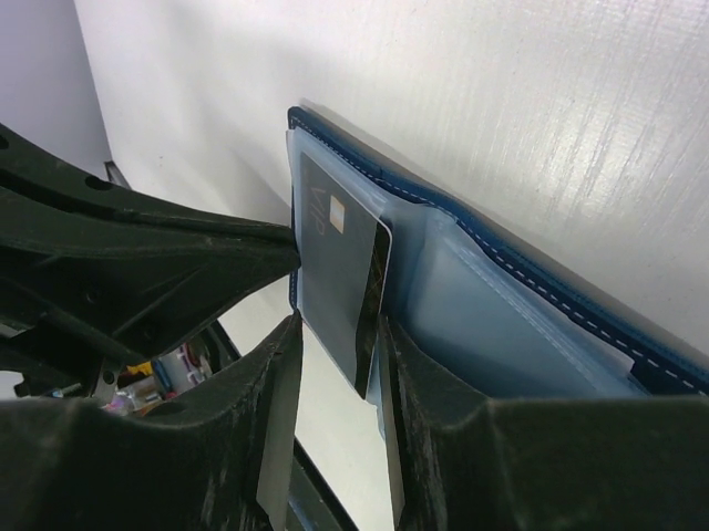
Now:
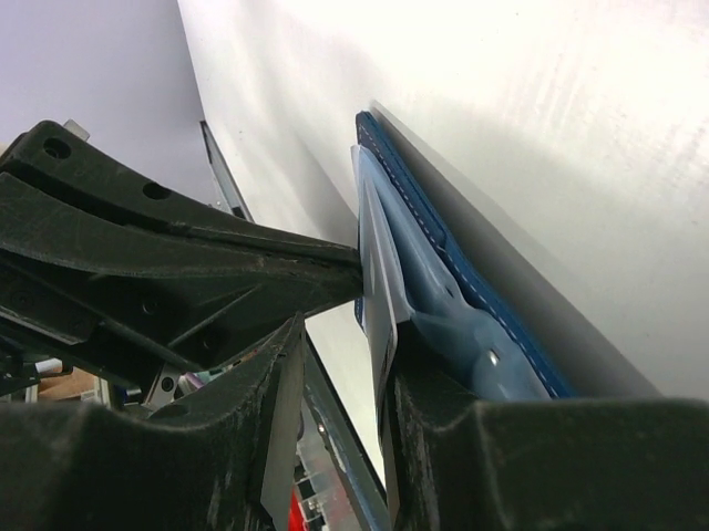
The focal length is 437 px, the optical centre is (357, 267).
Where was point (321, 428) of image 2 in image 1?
hidden
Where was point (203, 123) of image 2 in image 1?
[109, 164]
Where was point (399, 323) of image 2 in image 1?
moved
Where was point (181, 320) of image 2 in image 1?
[121, 311]
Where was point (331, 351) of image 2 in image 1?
hidden
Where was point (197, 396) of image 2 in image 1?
on the gripper
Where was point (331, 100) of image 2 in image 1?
[264, 102]
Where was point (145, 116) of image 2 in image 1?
hidden
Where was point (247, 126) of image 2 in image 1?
[168, 150]
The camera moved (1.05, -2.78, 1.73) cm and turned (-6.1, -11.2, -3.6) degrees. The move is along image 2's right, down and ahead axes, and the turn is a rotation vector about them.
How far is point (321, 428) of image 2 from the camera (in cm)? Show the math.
Same point in image 1: hidden, so can't triangulate
Estimated depth ≈ 40.5 cm
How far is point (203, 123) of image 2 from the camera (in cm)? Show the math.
Same point in image 1: (109, 164)
Lens distortion: small
With the camera's turn undone = (109, 164) rotated by (6.1, 11.2, 3.6) degrees = (214, 112)
Disparity in x = 214 - 203 = 11 px
Pixels from centre = 214 - 357 = -143 px
Depth = (focal length × move right - pixels from centre × move ahead) / disparity = (437 × 1.05 - (-143) × 1.73) / 11 = (458.85 - (-247.39)) / 11 = 706.24 / 11 = 64.2 cm
